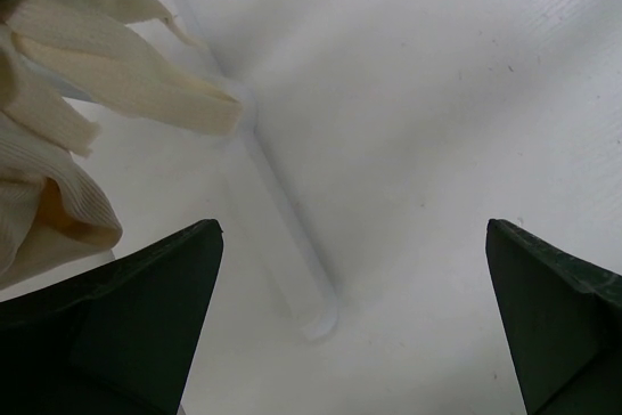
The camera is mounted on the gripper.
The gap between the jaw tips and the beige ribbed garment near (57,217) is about 8.4 cm.
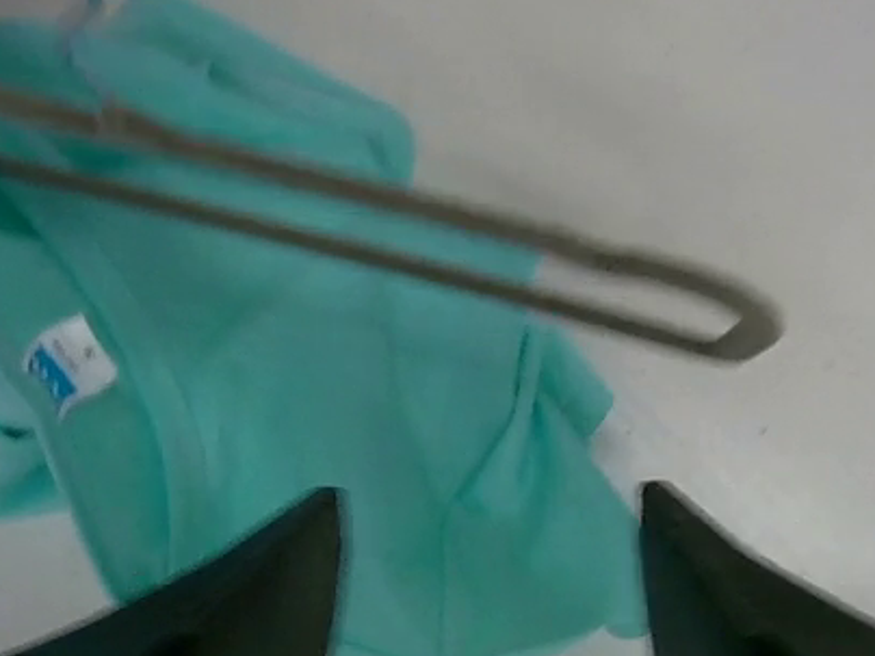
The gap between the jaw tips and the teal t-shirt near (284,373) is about 20.7 cm.
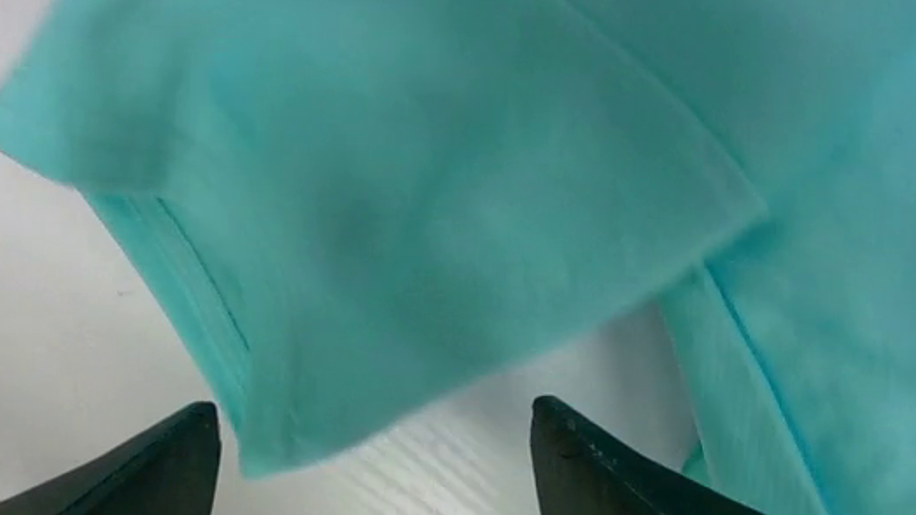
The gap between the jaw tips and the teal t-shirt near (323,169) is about 5.5 cm.
